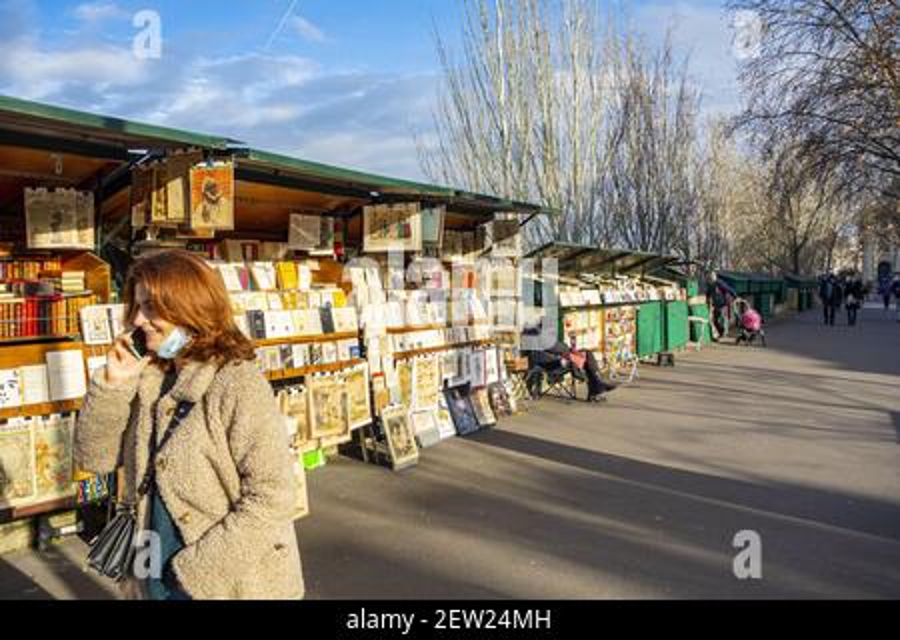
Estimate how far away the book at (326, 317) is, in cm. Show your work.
Opposite edges: (324, 305), (328, 333)
True size ≈ 26.9 cm
Size in the image = √((328 − 324)² + (333 − 305)²) = 28 px
Focal length ≈ 740 px
Distance from the camera = focal length × true size / size in the image = 740 × 26.9 / 28 = 710.9 cm
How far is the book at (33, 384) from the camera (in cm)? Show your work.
Opposite edges: (33, 364), (33, 404)
True size ≈ 25.6 cm
Size in the image = 404 − 364 = 40 px
Distance from the camera = focal length × true size / size in the image = 740 × 25.6 / 40 = 473.6 cm
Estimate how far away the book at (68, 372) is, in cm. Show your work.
Opposite edges: (66, 349), (66, 400)
True size ≈ 34.1 cm
Size in the image = 400 − 349 = 51 px
Distance from the camera = focal length × true size / size in the image = 740 × 34.1 / 51 = 494.8 cm
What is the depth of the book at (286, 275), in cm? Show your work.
Opposite edges: (286, 260), (286, 290)
True size ≈ 28.0 cm
Size in the image = 290 − 260 = 30 px
Distance from the camera = focal length × true size / size in the image = 740 × 28.0 / 30 = 690.7 cm
